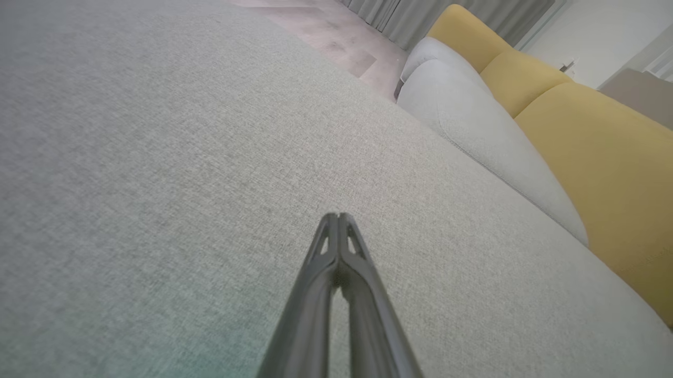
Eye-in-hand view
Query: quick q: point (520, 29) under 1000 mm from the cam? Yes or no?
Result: no
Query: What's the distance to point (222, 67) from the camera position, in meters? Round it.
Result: 0.22 m
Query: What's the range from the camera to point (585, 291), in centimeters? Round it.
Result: 28 cm
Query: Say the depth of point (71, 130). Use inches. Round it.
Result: 5 in
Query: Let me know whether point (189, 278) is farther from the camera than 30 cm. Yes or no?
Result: no
